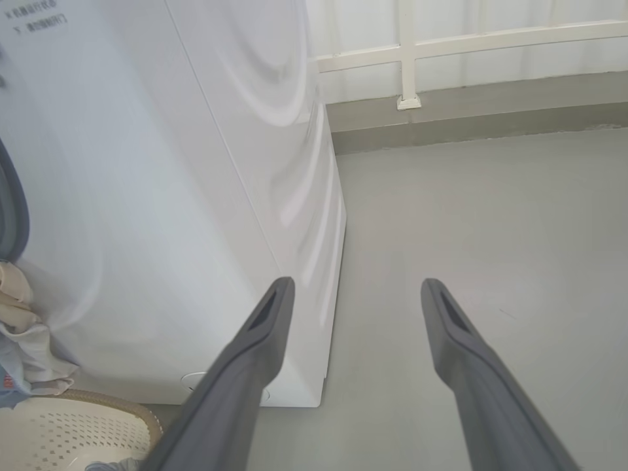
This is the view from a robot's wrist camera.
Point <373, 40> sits 83.7 cm from the camera.
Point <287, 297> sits 9.6 cm from the camera.
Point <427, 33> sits 81.9 cm from the camera.
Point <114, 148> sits 18.1 cm from the camera.
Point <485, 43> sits 77.1 cm from the camera.
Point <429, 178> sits 78.4 cm from the camera.
